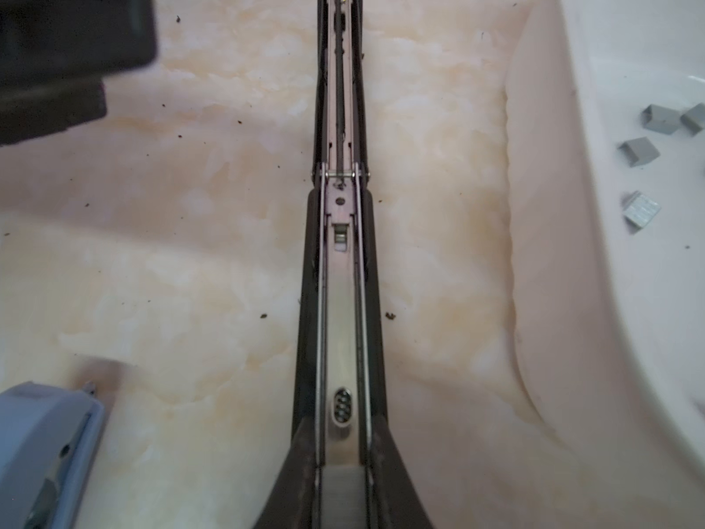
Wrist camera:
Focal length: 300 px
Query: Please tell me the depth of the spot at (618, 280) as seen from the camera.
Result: 2.7 inches
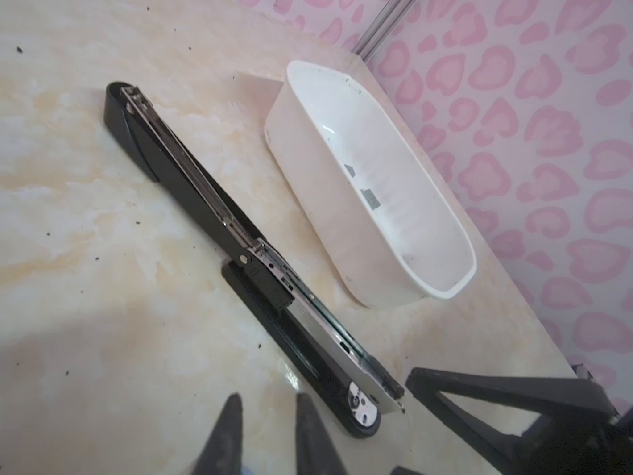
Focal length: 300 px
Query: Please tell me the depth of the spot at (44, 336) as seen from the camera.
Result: 4.8 inches
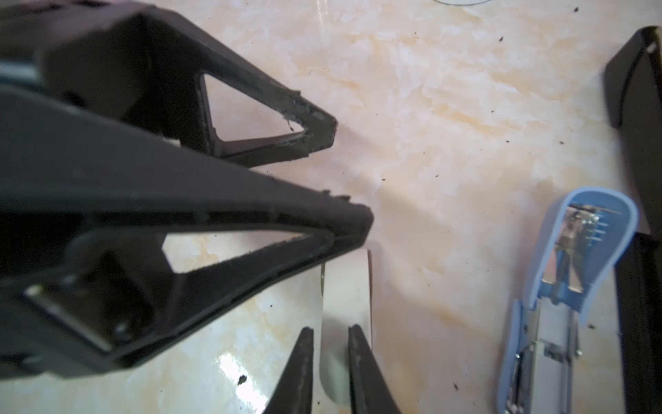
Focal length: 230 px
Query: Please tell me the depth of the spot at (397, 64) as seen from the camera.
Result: 8.2 inches
